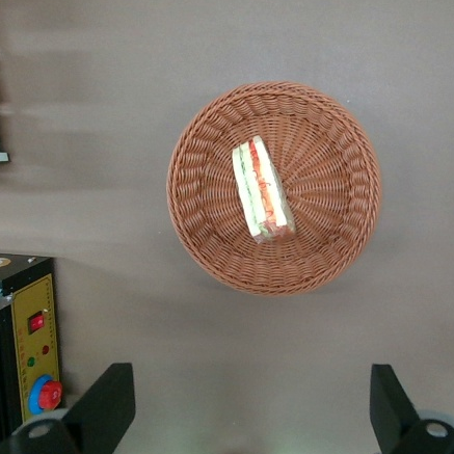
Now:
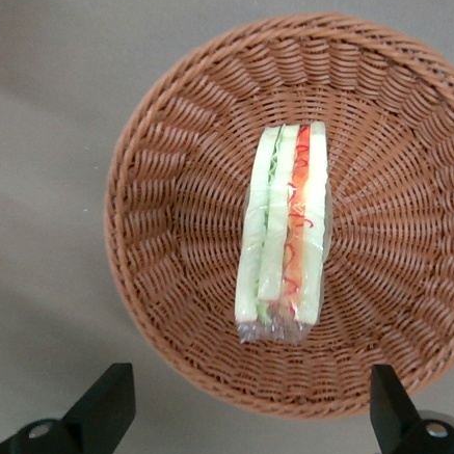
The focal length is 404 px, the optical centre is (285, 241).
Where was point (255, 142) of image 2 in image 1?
[230, 159]
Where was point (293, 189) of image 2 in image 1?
[256, 172]
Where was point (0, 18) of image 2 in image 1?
[82, 152]
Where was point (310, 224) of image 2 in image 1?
[269, 184]
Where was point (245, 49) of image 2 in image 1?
[208, 118]
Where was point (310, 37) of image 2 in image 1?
[234, 100]
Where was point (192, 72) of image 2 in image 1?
[188, 139]
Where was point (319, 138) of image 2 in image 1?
[260, 144]
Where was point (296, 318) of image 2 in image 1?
[277, 225]
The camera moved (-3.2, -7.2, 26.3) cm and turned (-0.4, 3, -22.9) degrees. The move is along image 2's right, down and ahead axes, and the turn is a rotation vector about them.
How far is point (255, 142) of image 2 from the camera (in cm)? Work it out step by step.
Same point in image 1: (230, 159)
Lens distortion: small
With the camera's turn undone = (230, 159) rotated by (0.4, -3, 22.9) degrees = (246, 136)
Parallax in x = 246 − 255 = -9 px, too small to triangulate
Estimated depth ≈ 31.7 cm
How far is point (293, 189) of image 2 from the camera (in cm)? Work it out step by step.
Same point in image 1: (256, 172)
Lens distortion: small
With the camera's turn undone = (256, 172) rotated by (0.4, -3, 22.9) degrees = (265, 159)
Parallax in y = 159 − 189 = -30 px
Pixels from centre = 159 − 241 = -82 px
Depth = (focal length × move down − pixels from centre × move ahead) ÷ parallax = (404 × (-7.2) − (-82) × 26.3) ÷ (-30) = (-2908.8 − (-2156.6)) ÷ (-30) = -752.2 ÷ (-30) = 25.1 cm
